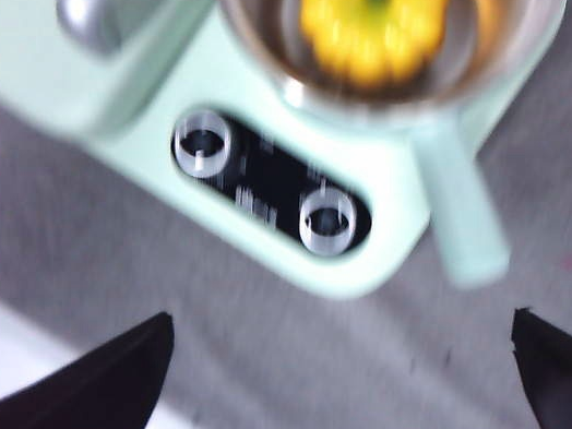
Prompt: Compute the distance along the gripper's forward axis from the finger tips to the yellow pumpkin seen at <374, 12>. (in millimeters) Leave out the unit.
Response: 157

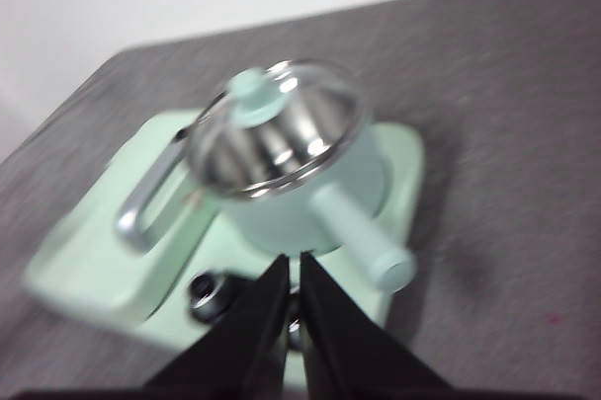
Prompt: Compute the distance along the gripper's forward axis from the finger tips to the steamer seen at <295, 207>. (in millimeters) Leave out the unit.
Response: 182

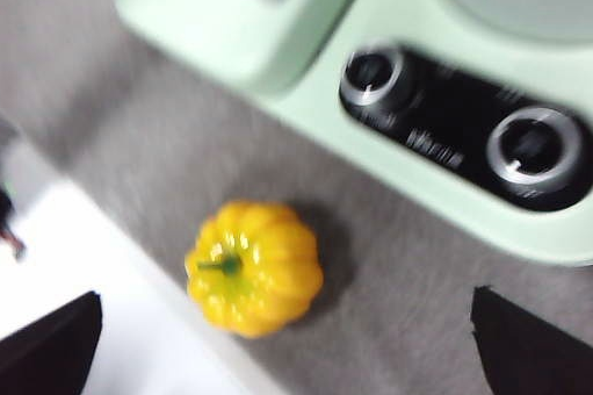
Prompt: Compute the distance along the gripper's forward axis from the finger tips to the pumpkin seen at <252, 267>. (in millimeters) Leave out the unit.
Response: 154

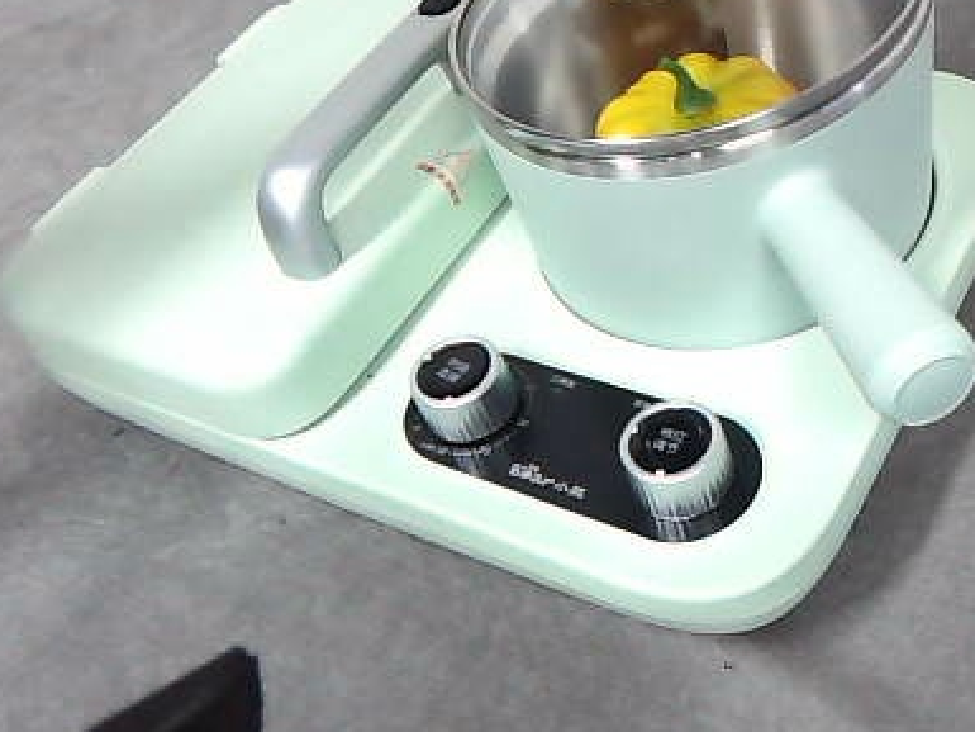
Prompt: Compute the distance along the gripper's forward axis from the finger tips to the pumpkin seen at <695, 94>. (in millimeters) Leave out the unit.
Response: 301

